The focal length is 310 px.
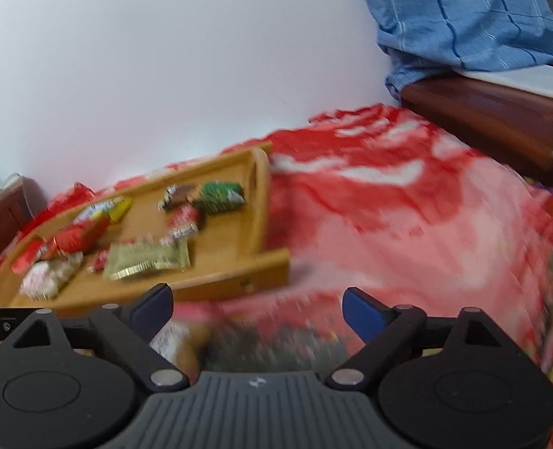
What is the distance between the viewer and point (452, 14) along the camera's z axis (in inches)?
16.75

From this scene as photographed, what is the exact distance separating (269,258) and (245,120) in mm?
504

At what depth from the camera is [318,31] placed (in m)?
0.534

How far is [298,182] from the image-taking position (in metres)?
0.333

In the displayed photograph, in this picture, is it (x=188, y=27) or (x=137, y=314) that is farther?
(x=188, y=27)

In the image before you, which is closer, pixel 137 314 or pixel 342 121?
pixel 137 314

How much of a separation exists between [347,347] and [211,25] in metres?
0.614

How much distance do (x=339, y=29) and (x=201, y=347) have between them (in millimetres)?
615

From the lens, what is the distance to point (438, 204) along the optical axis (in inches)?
9.45

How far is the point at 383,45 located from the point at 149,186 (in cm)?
48.5

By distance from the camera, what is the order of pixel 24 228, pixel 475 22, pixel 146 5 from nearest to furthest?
pixel 475 22, pixel 146 5, pixel 24 228

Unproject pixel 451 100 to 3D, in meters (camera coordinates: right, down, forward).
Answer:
(0.267, -0.184, 0.388)

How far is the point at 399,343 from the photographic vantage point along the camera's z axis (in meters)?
0.072

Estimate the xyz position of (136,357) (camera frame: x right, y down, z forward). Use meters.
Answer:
(-0.032, 0.031, 0.062)

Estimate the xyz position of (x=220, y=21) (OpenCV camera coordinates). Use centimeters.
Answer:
(-10.7, -40.5, 51.7)

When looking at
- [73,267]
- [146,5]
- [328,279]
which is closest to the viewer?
[328,279]

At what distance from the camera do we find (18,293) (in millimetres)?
279

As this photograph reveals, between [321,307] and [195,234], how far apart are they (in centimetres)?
14.0

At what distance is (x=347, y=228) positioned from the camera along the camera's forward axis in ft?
0.783

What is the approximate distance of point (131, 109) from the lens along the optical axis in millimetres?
600

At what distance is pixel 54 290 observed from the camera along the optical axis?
0.816 ft

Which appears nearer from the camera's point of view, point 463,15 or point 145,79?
point 463,15

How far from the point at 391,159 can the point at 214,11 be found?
463 mm
